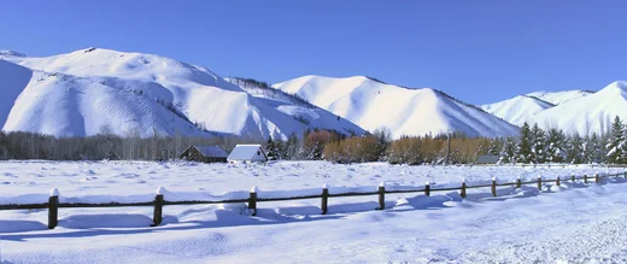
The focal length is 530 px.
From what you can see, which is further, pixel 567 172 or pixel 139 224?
pixel 567 172

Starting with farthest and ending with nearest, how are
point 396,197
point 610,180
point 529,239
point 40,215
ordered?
point 610,180, point 396,197, point 40,215, point 529,239

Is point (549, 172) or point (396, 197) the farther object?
point (549, 172)

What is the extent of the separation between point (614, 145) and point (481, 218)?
242 ft

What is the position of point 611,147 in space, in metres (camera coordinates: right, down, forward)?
(43.75, 2.31, 78.99)

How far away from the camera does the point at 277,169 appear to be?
54.3 meters

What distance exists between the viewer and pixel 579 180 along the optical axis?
35589 mm

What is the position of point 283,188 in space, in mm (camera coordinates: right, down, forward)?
(-1395, 2667, 24804)

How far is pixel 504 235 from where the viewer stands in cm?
1239

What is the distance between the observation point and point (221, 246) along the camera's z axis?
10.8 meters

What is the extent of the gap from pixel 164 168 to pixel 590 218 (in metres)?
43.5

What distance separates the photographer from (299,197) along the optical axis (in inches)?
603

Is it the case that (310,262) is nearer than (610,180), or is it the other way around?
(310,262)

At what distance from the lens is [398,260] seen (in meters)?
9.11

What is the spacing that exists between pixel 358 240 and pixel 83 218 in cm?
645

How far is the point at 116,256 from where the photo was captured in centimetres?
959

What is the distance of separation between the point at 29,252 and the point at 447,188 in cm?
1594

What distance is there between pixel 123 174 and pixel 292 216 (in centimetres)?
2550

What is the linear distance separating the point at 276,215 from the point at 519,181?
15506 millimetres

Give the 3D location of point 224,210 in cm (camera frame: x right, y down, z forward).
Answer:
(-238, 210, 1408)

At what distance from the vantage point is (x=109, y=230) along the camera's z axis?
1199cm

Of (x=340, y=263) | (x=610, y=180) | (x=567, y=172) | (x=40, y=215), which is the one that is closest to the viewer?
(x=340, y=263)

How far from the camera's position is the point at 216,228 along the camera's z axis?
12707 mm
